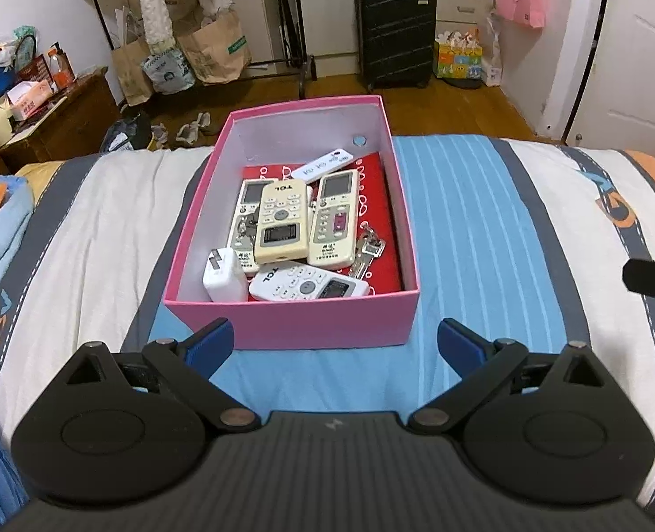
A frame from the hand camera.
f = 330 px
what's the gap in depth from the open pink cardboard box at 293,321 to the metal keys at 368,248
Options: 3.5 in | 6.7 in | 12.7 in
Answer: 3.5 in
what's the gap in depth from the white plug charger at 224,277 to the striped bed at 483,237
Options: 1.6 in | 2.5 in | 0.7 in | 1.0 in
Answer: 2.5 in
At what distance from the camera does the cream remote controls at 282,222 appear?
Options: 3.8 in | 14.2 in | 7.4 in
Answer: 14.2 in
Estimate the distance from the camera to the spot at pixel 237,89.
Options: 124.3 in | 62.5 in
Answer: 62.5 in
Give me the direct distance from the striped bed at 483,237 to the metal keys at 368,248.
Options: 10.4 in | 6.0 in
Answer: 6.0 in
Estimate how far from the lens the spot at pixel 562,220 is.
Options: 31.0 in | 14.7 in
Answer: 14.7 in
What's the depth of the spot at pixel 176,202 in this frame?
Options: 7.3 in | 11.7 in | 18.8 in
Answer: 18.8 in
